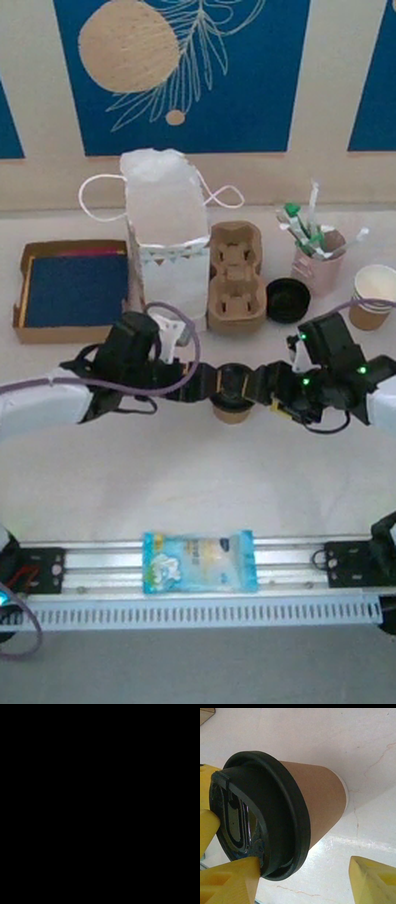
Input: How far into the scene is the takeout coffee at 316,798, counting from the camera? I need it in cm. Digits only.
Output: 10.1
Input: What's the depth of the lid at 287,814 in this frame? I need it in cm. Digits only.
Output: 8.3
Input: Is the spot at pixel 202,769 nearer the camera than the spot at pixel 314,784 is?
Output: no
